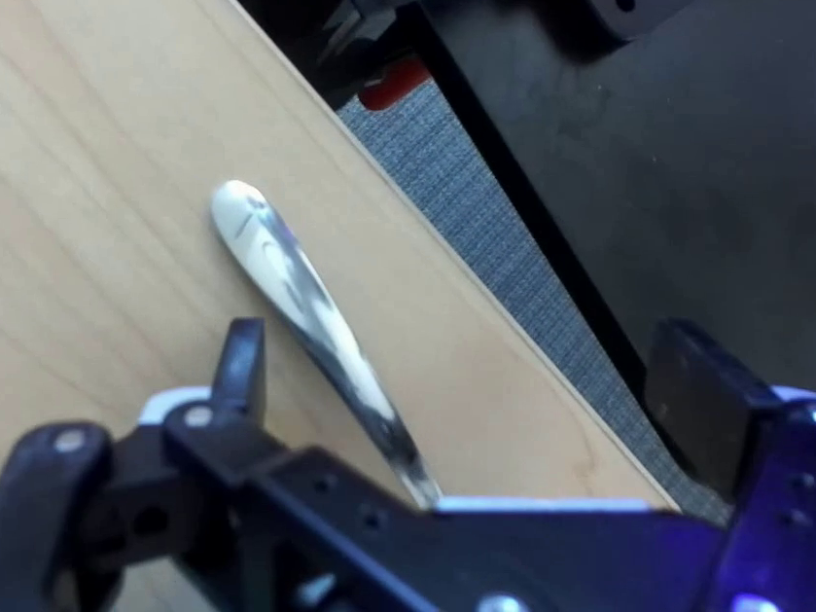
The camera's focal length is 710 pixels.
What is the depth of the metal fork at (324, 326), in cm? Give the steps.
Real size ≈ 8.0 cm
Edges: (218, 186), (422, 457)
Size in the image = √((422 - 218)² + (457 - 186)²) = 339 px
Depth = focal length · real size / size in the image = 710 · 8.0 / 339 = 16.8 cm
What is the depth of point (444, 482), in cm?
17.5
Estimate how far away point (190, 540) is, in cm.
11.6
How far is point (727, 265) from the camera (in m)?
0.244
